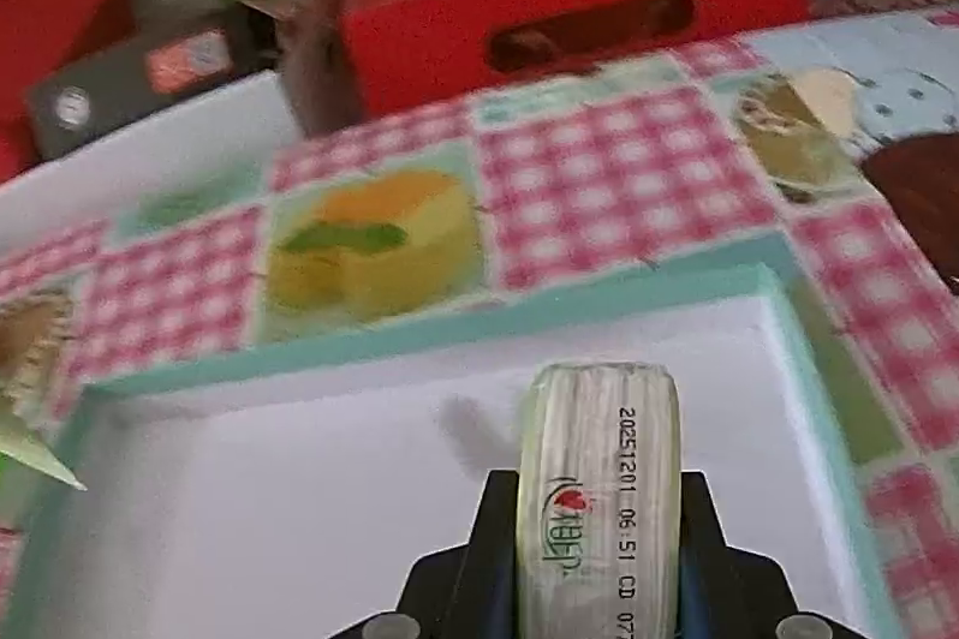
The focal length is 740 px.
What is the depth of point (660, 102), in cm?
38.1
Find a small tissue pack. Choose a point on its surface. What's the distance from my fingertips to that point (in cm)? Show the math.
Where the fingertips would meet: pixel (593, 501), depth ≈ 12.9 cm
Small tissue pack: pixel (599, 519), depth ≈ 10.0 cm
Ahead = object depth - fingertip depth = 10.0 - 12.9 = -2.9 cm
Right of the fingertips ≈ 0.1 cm
Down from the fingertips ≈ -0.6 cm
Straight-line distance = sqrt(ahead^2 + right^2 + down^2) = sqrt((-2.9)^2 + 0.1^2 + (-0.6)^2) = 3.0 cm
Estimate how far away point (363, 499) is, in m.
0.242
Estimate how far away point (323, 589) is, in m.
0.219
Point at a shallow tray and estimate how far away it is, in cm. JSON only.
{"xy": [784, 340], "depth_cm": 24.3}
